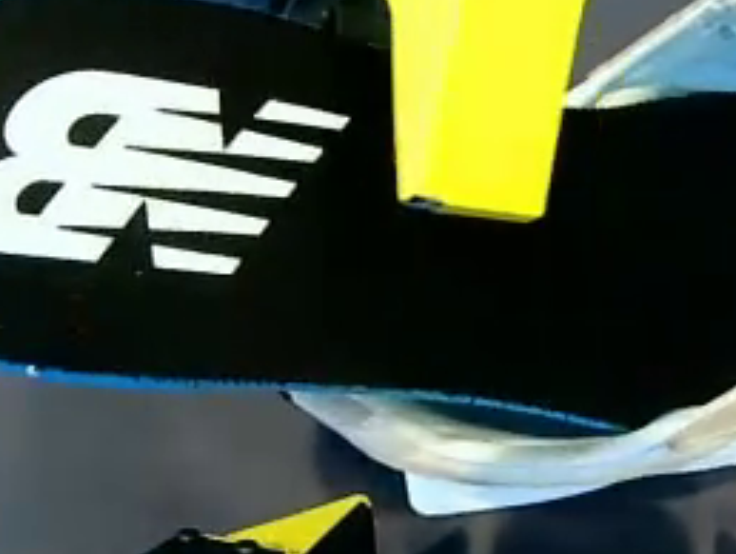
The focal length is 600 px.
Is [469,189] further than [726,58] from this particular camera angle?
No

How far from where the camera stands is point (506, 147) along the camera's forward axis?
0.262 feet

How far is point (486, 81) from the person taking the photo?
0.253 ft

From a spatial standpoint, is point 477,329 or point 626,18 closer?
point 477,329

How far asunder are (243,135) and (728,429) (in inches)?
3.79

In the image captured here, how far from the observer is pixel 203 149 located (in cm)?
7.8

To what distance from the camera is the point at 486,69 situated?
77 mm

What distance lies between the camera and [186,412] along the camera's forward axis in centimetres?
25.0

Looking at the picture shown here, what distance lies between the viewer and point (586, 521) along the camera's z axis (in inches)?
7.02

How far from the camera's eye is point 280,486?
22.3 centimetres

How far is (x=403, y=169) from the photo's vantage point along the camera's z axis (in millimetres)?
80

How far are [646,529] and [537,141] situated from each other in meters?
0.15

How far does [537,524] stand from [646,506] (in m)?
0.04

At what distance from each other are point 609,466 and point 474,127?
7.1cm

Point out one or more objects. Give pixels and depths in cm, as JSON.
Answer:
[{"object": "insole", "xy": [212, 201], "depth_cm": 7.7}]

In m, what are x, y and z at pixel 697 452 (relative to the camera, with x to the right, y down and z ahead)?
(0.061, 0.035, 0.099)

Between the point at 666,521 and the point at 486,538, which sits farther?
the point at 486,538

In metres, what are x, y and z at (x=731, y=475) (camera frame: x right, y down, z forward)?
(0.116, 0.068, 0.164)
